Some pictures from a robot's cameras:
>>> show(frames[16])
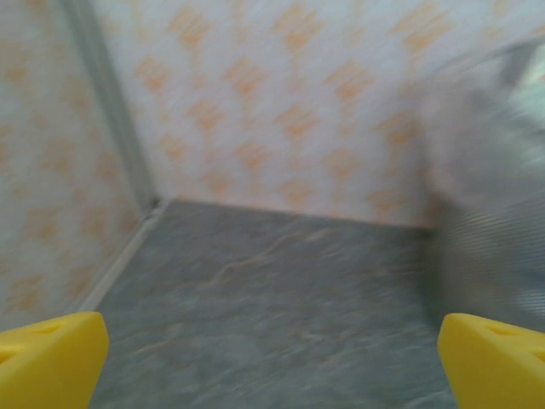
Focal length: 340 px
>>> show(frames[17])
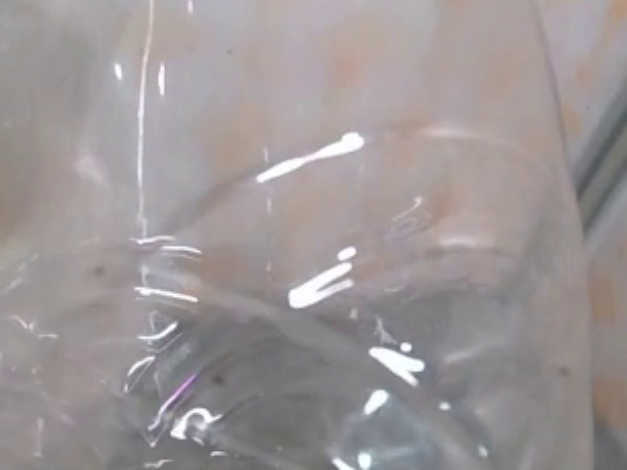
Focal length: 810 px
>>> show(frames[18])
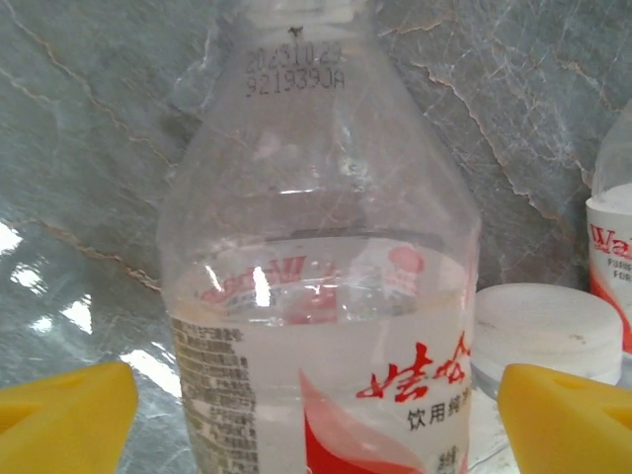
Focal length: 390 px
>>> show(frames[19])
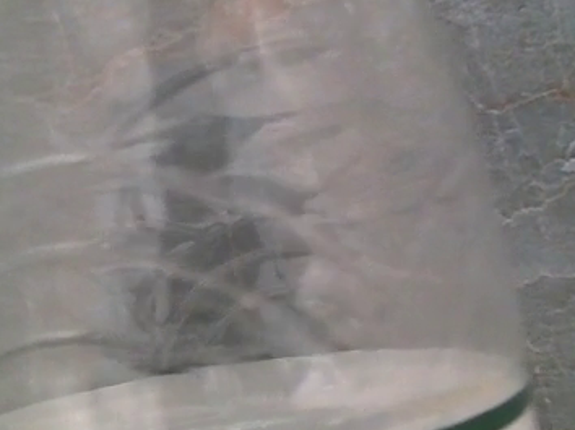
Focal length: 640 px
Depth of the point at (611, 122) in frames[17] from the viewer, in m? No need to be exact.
Approximately 0.70 metres.
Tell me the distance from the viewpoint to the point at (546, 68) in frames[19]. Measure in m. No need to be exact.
It's 0.11 metres away.
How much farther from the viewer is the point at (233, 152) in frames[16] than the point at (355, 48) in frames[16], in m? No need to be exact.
The point at (233, 152) in frames[16] is farther by 0.14 metres.
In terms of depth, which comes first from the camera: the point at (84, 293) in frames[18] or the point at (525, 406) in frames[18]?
Going with the point at (525, 406) in frames[18].
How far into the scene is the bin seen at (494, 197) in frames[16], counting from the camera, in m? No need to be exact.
About 0.24 metres.
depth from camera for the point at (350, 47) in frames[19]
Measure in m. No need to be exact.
0.11 metres.
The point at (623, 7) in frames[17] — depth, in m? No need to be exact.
Somewhere near 0.63 metres.
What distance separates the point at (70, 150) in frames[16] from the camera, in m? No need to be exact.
Roughly 0.48 metres from the viewpoint.
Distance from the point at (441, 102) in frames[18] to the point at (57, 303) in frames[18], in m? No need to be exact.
I get 0.13 metres.
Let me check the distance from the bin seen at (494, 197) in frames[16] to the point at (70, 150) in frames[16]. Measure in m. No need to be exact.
It comes to 0.51 metres.
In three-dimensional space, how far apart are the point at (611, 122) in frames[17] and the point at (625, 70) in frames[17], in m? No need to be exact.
Straight line: 0.04 metres.
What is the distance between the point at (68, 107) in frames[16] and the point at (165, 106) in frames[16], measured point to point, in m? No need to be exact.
The distance is about 0.13 metres.
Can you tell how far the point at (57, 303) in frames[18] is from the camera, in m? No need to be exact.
Approximately 0.11 metres.
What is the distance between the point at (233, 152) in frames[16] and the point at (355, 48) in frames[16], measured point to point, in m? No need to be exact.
approx 0.24 metres
